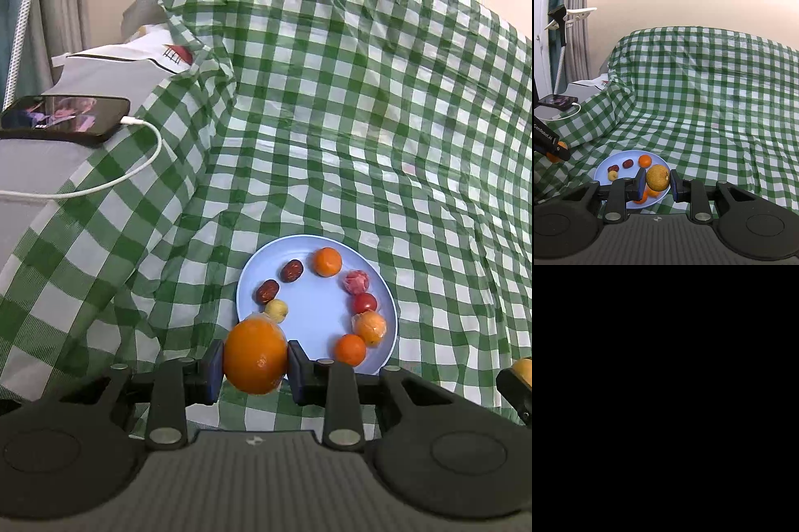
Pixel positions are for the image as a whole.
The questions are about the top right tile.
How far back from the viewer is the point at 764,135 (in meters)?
0.55

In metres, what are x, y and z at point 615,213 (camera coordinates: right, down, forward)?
(-0.022, 0.036, 0.057)

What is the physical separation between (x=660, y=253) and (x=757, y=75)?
29.35 inches

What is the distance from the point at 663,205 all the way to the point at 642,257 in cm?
31.0

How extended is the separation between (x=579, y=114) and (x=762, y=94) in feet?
2.45

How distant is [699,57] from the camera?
62.5cm

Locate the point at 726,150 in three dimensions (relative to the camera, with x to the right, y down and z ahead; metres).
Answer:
(0.205, 0.062, 0.491)

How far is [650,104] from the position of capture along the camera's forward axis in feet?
2.33

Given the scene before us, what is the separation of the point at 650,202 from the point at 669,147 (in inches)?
8.99

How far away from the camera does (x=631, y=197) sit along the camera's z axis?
9.1cm

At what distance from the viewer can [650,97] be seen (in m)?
0.70

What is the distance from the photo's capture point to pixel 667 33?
24.90 inches

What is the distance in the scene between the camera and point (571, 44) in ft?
2.16

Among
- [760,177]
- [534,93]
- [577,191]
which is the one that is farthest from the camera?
[534,93]

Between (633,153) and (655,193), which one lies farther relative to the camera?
(633,153)

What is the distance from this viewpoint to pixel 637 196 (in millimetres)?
92

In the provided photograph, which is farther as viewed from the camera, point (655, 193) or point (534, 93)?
point (534, 93)
